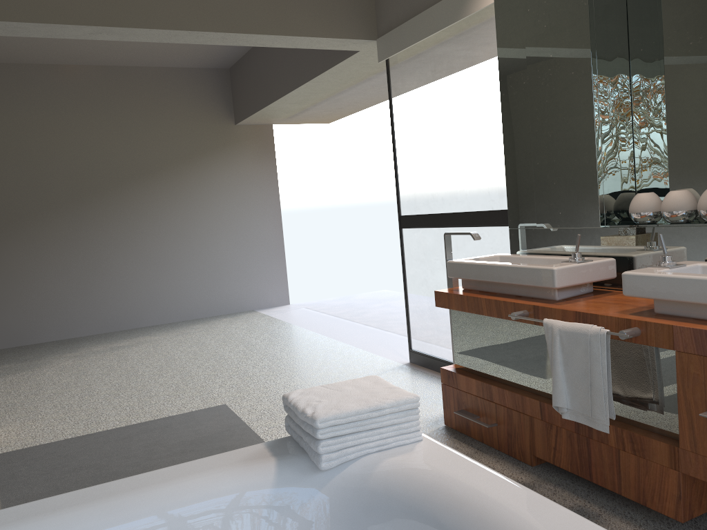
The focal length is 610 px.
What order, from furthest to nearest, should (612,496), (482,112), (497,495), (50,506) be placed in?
(482,112) > (612,496) > (50,506) > (497,495)

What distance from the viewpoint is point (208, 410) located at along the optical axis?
12.4 ft

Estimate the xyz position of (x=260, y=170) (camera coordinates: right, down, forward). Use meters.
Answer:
(-1.17, -1.11, 7.72)

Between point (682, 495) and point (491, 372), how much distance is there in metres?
1.00

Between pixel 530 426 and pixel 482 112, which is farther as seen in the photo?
pixel 482 112

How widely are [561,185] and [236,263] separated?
17.6 feet

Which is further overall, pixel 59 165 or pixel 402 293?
pixel 402 293

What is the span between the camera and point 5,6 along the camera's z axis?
10.7ft

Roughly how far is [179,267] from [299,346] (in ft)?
8.56

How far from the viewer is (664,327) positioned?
1.96 m

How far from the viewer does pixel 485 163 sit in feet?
19.0

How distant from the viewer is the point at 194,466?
165 cm

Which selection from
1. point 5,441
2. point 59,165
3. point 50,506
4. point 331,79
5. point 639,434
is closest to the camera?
point 50,506

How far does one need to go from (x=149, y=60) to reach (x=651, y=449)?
644 cm

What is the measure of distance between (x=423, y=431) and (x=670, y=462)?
133 cm

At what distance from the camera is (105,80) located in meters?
6.88

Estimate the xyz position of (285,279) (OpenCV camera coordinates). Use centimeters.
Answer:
(-88, 27, 792)

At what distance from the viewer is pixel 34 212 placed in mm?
6610

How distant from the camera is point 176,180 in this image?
726 centimetres

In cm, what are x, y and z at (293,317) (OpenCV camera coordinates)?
(-68, 66, 691)

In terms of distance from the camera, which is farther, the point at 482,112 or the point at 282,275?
the point at 282,275

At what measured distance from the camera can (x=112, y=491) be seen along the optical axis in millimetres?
1538

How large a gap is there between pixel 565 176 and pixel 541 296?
0.63 metres
